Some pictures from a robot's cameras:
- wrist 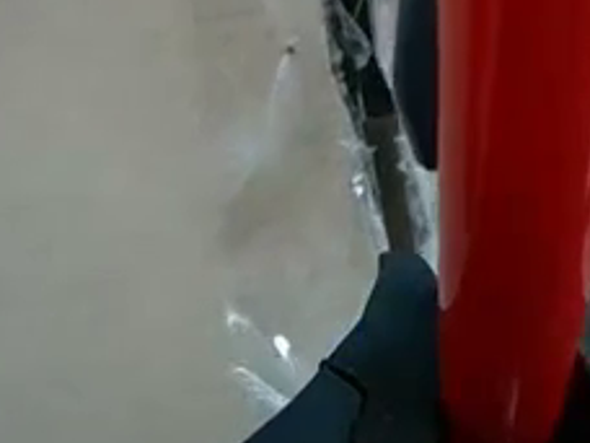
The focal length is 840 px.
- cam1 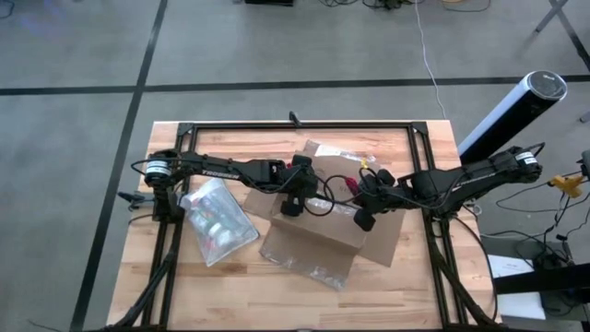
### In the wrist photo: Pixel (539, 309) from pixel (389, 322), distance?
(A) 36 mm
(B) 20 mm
B

